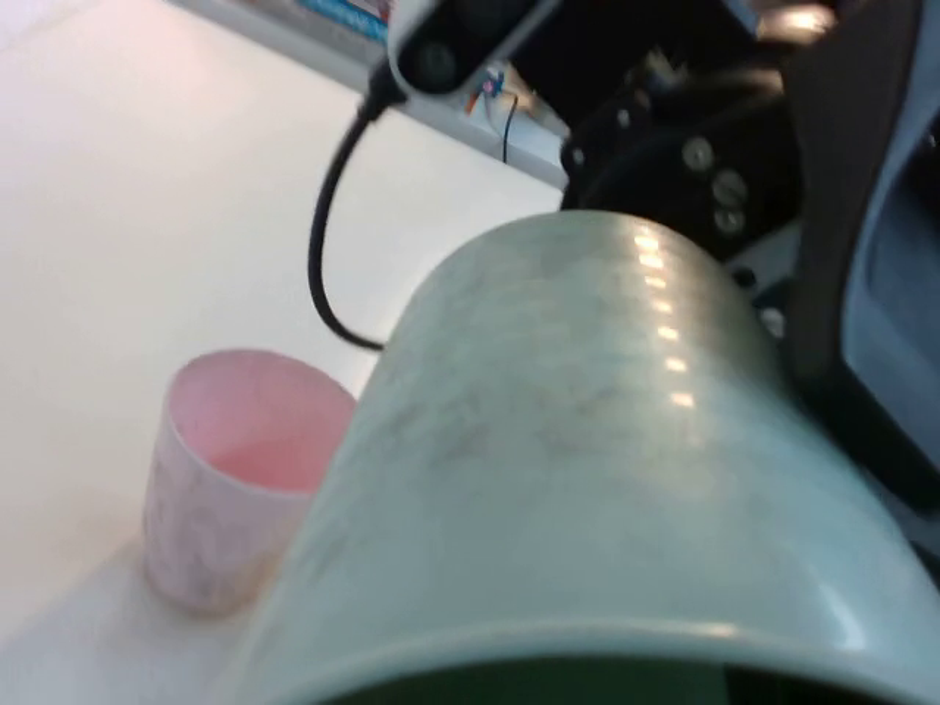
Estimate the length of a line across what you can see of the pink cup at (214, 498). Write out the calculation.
Physical size ≈ 10.9 cm
Opposite edges: (167, 596), (282, 358)
Size in pixels = √((282 - 167)² + (596 - 358)²) = 264 px
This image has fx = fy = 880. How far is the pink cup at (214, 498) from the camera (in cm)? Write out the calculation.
Depth = focal length · physical size / size in pixels = 880 · 10.9 / 264 = 36.3 cm
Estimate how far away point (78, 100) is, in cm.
69.6
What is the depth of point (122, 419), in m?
0.44
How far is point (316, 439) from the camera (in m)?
0.39
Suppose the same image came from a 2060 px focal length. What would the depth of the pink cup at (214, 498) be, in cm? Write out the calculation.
Depth = focal length · physical size / size in pixels = 2060 · 10.9 / 264 = 85.1 cm
